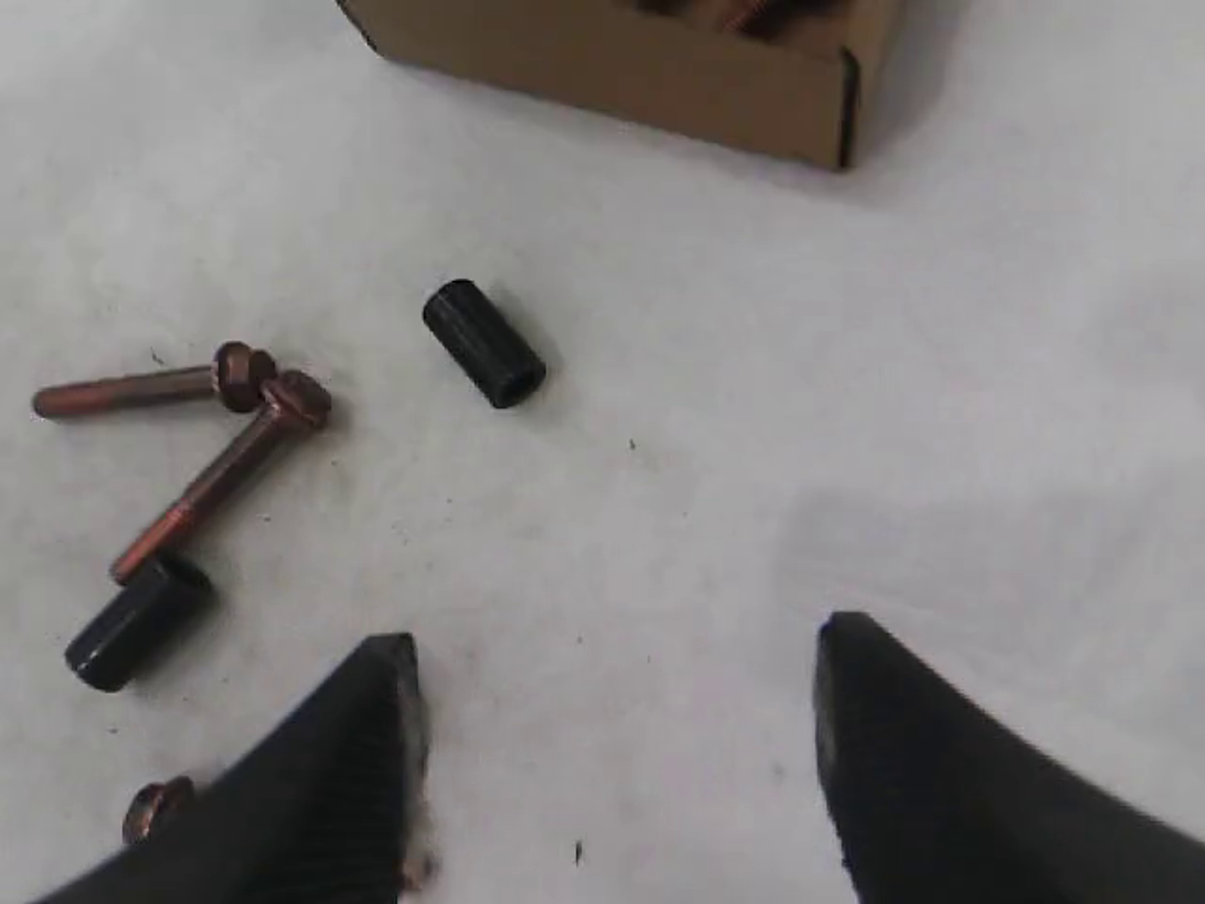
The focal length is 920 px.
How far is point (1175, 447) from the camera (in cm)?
21.7
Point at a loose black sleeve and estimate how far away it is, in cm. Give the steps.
Location: (484, 345)
Edge pixels: (438, 289), (528, 395)
Size in pixels = √((528 − 438)² + (395 − 289)²) = 139 px
Physical size ≈ 3.8 cm
Depth = focal length × physical size / size in pixels = 920 × 3.8 / 139 = 25.2 cm
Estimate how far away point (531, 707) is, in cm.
23.0
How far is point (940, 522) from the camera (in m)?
0.222
